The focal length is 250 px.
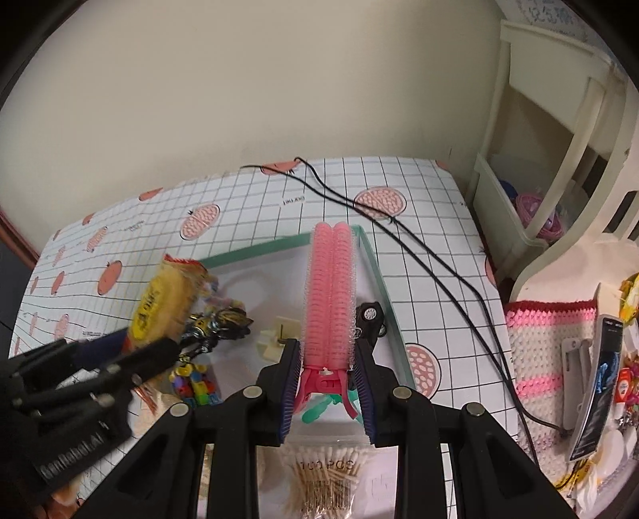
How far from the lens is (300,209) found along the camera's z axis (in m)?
0.31

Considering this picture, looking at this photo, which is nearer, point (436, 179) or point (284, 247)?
point (284, 247)

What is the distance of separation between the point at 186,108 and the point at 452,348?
53.1 centimetres

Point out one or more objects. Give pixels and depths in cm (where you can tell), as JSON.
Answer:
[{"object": "pink crocheted mat", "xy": [547, 351]}, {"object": "snack packet", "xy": [166, 298], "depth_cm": 12.3}, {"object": "black cable", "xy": [419, 256]}, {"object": "tray", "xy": [374, 264], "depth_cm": 22.6}, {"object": "pink hair-roller clip", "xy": [330, 296], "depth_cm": 12.3}]

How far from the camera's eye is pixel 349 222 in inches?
11.34

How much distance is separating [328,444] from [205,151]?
0.50 metres

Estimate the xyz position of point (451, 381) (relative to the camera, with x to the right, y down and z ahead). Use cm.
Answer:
(11.5, 8.9, 18.7)

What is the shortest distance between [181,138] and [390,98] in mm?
385

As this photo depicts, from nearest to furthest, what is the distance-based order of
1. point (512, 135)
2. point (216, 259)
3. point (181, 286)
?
point (181, 286) → point (216, 259) → point (512, 135)

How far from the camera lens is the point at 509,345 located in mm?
192

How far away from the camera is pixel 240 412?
0.223 ft

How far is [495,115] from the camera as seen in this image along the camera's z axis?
0.26 metres

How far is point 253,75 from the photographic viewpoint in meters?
0.27

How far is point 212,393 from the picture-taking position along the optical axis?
184 millimetres

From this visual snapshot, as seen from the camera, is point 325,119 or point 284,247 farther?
point 325,119

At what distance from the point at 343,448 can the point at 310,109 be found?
1.452 ft

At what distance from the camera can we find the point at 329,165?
0.35m

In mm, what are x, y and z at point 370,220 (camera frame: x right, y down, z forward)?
(56, -73, 286)
